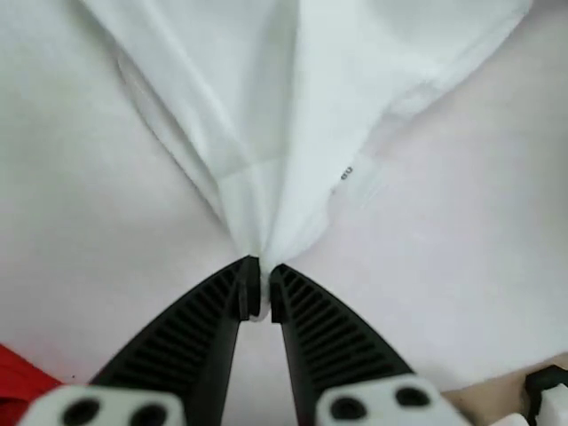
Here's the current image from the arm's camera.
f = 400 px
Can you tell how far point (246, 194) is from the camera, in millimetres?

It's roughly 164 mm from the lens.

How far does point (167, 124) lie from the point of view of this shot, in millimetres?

It's 168 mm away.

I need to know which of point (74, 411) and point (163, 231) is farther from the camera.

Point (163, 231) is further away.

